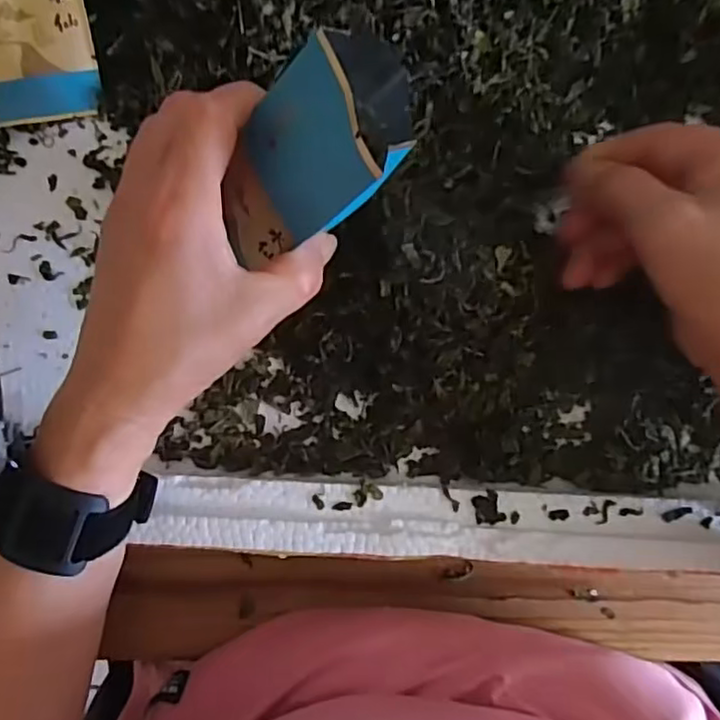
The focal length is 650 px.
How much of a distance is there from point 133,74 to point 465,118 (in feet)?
0.53

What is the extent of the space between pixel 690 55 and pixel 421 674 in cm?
32.4

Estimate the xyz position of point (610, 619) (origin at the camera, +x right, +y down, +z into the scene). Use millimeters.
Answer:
(128, 136, 357)

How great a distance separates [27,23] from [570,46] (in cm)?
26.0

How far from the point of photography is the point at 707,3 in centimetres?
32.4

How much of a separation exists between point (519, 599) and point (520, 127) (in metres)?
0.24

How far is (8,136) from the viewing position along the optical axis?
12.47 inches

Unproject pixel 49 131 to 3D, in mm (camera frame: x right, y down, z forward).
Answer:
(-161, -118, 319)

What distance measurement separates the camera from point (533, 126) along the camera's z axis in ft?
1.09

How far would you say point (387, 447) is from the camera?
0.32 m

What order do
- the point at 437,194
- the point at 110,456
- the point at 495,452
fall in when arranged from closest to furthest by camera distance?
the point at 110,456 < the point at 437,194 < the point at 495,452

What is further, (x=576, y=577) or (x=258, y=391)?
(x=576, y=577)

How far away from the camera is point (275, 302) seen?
0.25 m

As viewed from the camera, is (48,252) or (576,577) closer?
(48,252)

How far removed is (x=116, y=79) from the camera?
12.34 inches

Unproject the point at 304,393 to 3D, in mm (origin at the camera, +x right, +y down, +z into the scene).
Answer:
(-29, 17, 319)

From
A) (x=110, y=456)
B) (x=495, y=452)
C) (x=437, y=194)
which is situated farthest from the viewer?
(x=495, y=452)

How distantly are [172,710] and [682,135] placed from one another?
0.34 m

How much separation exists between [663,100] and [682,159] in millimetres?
94

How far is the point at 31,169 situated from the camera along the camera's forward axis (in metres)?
0.32

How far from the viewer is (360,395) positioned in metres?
0.33

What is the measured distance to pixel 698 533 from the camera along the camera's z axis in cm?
31.6
